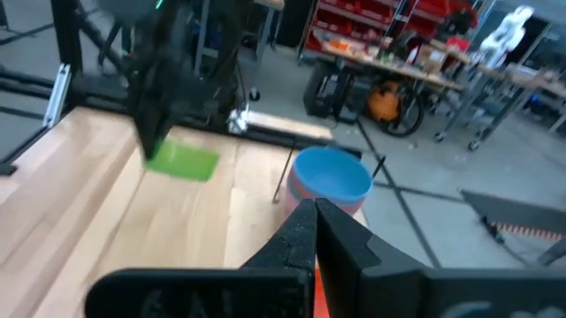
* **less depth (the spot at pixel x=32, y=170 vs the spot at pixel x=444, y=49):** spot at pixel x=32, y=170
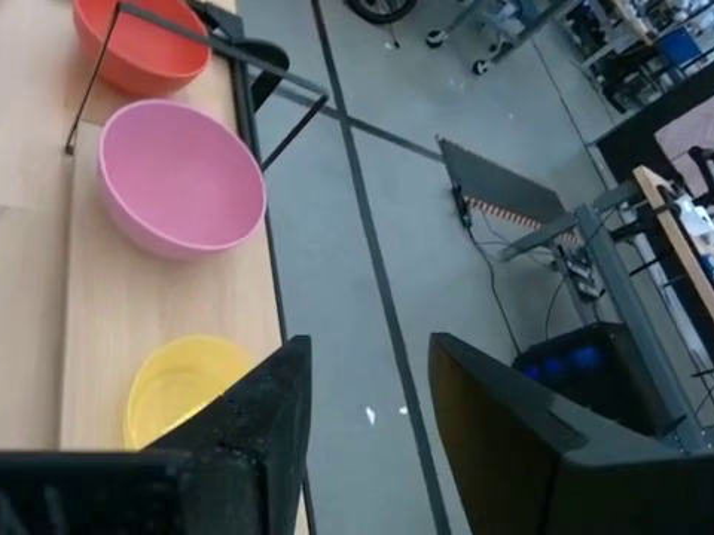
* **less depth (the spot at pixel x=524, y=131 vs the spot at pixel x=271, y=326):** spot at pixel x=271, y=326
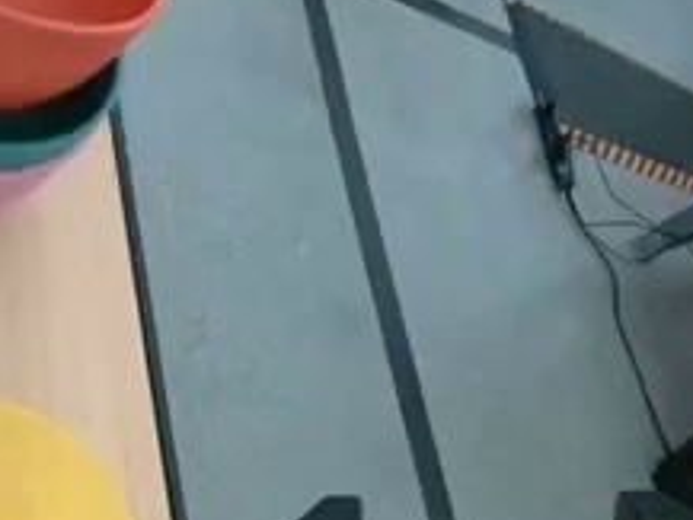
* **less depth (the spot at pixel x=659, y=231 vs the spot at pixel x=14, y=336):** spot at pixel x=14, y=336
